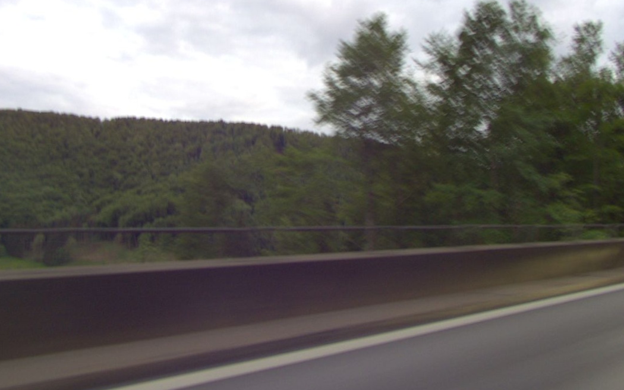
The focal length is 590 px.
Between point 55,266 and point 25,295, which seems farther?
point 55,266

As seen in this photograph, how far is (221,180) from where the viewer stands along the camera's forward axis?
187 feet

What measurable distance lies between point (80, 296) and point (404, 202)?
45.3m

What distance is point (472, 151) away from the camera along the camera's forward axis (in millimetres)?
46397

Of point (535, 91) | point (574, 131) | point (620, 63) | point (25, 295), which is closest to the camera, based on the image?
point (25, 295)

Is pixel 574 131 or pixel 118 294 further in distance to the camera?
pixel 574 131

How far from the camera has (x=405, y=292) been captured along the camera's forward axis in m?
9.15

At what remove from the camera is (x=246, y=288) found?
682 cm

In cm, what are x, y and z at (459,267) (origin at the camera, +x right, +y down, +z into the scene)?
(247, 119, 1033)

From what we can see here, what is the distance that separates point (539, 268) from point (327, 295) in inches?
252

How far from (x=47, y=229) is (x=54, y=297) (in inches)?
25.8

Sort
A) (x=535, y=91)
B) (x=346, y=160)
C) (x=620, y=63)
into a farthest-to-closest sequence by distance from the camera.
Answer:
(x=620, y=63), (x=535, y=91), (x=346, y=160)

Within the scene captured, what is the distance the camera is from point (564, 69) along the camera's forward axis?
57585mm

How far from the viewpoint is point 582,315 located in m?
8.95

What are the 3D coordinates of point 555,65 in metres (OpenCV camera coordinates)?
(21.27, -10.95, 55.22)

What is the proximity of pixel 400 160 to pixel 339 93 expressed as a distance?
11.7 metres

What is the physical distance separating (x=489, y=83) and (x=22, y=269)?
44.1 m

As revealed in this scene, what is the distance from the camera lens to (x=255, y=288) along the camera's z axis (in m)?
6.91

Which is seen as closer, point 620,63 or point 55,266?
point 55,266

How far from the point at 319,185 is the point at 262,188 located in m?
7.69

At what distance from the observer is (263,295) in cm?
702

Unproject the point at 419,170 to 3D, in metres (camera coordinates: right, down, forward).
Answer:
(9.68, -2.13, 55.52)

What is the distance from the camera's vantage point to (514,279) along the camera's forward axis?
11.7 m
